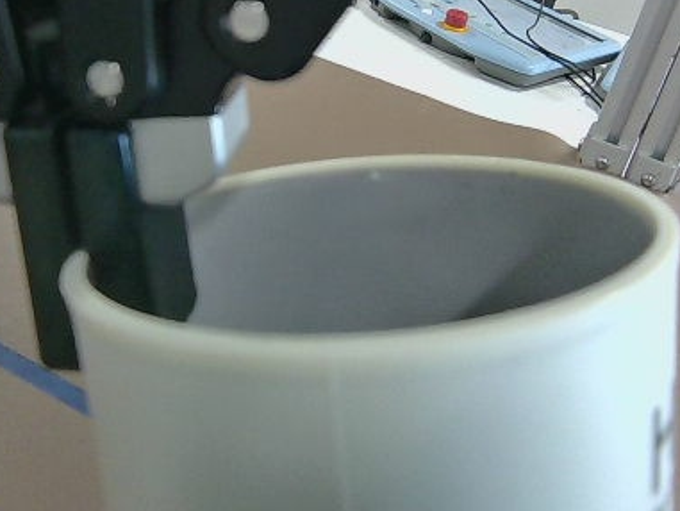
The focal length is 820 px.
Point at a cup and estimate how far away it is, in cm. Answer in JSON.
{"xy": [418, 370], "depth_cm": 7.8}
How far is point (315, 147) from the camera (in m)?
0.564
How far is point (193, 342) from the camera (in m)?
0.086
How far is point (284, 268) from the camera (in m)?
0.145
